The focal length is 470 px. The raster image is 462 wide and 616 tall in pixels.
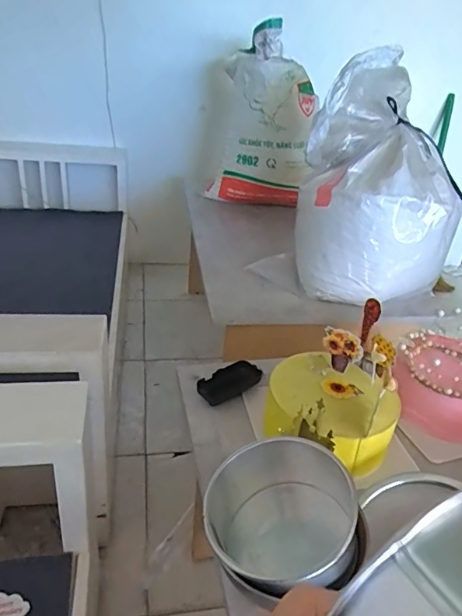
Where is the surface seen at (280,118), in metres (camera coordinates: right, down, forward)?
(0.157, -0.603, 1.487)

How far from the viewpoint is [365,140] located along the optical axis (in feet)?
3.430

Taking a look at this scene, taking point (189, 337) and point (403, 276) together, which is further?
point (189, 337)

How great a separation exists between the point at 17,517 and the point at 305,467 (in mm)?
776

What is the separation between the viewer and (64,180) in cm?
188.3

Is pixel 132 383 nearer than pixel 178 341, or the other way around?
pixel 132 383

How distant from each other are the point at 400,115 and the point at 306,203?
28.4cm

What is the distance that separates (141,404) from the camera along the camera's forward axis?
1.392m

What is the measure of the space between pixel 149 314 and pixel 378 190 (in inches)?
50.17

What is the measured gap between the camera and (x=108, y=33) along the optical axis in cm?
186.1

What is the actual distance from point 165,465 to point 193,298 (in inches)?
36.11

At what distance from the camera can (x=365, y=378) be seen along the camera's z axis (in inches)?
26.29

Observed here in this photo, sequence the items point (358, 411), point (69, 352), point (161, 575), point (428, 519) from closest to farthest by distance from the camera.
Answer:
point (428, 519), point (358, 411), point (69, 352), point (161, 575)

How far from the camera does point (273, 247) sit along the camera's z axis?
123.7cm

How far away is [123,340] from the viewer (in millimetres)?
1673

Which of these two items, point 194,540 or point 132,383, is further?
point 132,383

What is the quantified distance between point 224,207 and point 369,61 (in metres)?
0.618

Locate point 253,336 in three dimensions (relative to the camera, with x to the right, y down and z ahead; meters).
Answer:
(0.050, 0.061, 1.008)

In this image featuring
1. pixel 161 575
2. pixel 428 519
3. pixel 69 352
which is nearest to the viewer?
pixel 428 519

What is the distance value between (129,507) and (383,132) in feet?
3.608

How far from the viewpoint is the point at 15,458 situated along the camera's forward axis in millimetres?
579

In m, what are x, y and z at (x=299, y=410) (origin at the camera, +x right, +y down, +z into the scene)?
(0.087, 0.129, 0.587)

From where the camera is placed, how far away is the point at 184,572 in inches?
37.35
